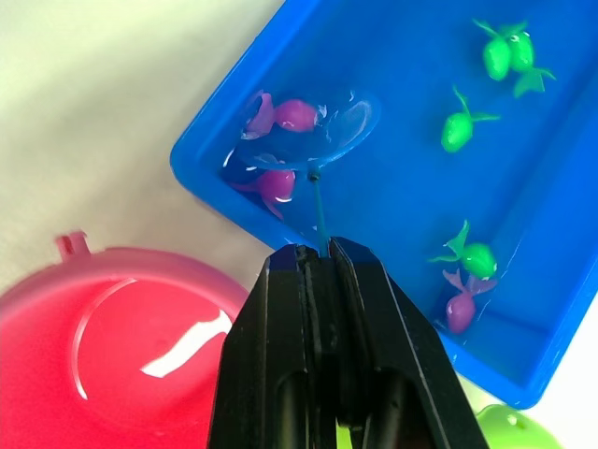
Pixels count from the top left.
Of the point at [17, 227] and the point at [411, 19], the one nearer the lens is the point at [17, 227].
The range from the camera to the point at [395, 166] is 22.1 centimeters.
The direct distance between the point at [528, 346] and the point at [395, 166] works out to 11.8 centimeters.
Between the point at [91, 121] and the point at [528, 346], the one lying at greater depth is the point at [91, 121].
